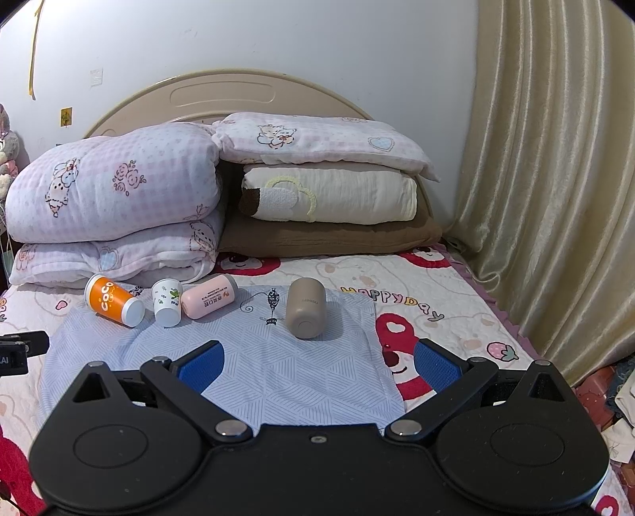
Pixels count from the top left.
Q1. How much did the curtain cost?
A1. Can't tell from the photo.

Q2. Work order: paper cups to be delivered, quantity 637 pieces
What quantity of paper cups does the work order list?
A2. 637 pieces

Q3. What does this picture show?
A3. It shows a bed with folded bedding at the headboard and a few cups and bottles lying on a pale blue cloth, with a black gripper in the foreground.

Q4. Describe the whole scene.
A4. A bed with a cartoon-patterned sheet stands against a pale wall, with folded quilts and pillows stacked by its curved headboard and a shiny beige curtain on the right. Paper cups and bottle-like containers lie on a light blue cloth spread over the bed. Black gripper parts with blue pads fill the bottom of the view.

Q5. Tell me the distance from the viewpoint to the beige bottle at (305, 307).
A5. ~51.5 cm

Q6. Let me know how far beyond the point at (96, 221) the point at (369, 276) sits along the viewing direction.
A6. ~24.6 cm

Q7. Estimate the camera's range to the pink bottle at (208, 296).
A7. ~54.8 cm

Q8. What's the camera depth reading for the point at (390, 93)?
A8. ~105.4 cm

